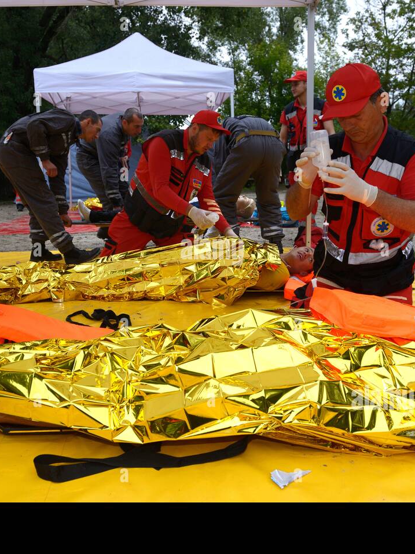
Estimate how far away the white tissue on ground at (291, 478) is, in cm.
162.9
